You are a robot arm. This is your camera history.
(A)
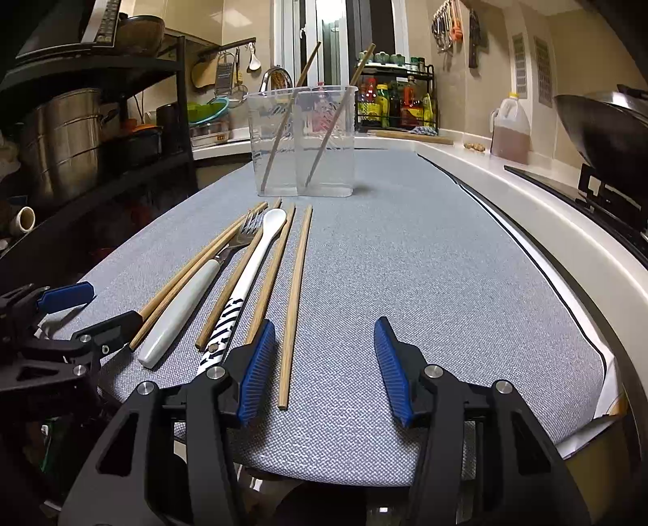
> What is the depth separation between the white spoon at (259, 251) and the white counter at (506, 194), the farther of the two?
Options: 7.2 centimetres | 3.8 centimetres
3.8 centimetres
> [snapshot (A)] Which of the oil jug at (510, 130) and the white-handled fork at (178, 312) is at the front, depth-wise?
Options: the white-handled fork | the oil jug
the white-handled fork
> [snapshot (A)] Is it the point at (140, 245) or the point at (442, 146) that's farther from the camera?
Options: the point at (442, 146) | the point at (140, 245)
the point at (442, 146)
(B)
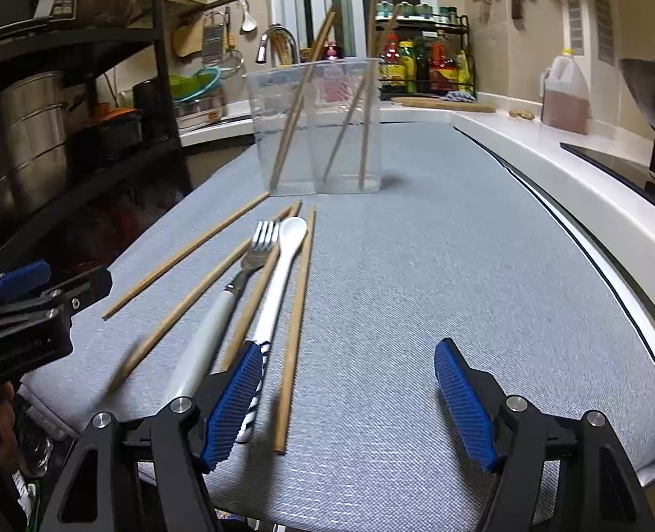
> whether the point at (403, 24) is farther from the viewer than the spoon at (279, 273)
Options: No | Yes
Yes
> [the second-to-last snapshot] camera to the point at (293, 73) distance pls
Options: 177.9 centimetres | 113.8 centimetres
113.8 centimetres
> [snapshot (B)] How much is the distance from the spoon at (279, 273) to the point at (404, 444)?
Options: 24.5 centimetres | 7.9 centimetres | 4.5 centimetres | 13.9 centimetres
13.9 centimetres
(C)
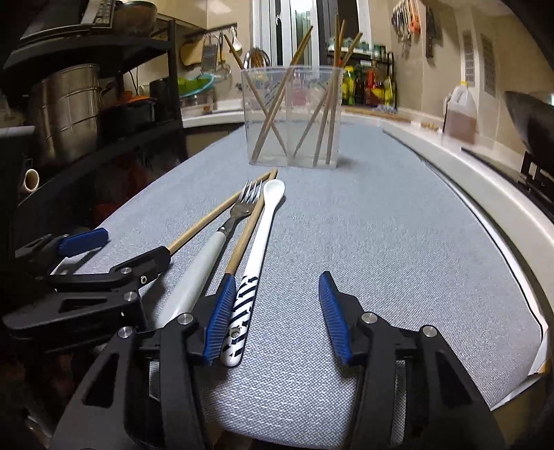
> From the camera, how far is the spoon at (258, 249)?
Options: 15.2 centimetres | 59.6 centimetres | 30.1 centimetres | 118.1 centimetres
15.2 centimetres
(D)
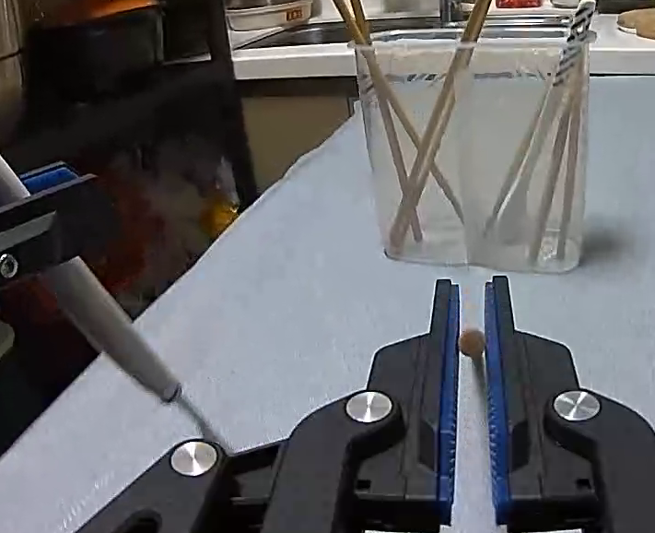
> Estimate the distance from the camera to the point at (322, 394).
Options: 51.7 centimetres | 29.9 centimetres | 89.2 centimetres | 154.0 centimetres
29.9 centimetres
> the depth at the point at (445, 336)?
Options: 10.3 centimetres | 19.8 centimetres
10.3 centimetres
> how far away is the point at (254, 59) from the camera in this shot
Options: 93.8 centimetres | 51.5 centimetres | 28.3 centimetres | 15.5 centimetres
93.8 centimetres
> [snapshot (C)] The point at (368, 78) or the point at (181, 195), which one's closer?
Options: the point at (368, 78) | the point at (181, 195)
the point at (181, 195)
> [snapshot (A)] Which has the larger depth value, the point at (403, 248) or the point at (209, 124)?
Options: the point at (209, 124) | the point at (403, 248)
the point at (209, 124)
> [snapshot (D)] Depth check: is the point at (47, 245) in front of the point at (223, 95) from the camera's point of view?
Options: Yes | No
Yes
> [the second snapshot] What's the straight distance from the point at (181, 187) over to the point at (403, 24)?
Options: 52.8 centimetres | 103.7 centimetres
103.7 centimetres
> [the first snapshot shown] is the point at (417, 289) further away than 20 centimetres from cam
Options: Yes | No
No
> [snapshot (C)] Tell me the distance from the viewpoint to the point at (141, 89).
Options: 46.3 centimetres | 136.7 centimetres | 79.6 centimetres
79.6 centimetres
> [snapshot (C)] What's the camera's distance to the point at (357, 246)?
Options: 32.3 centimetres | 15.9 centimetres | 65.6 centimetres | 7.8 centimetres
15.9 centimetres
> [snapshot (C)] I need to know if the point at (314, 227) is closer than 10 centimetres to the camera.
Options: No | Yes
No
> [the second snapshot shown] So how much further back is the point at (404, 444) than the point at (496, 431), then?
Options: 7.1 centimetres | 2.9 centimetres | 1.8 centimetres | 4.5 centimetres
4.5 centimetres
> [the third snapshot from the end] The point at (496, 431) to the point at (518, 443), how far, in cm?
0.8 centimetres
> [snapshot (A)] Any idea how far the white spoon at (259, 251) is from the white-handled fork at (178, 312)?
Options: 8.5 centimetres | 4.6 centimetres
8.5 centimetres
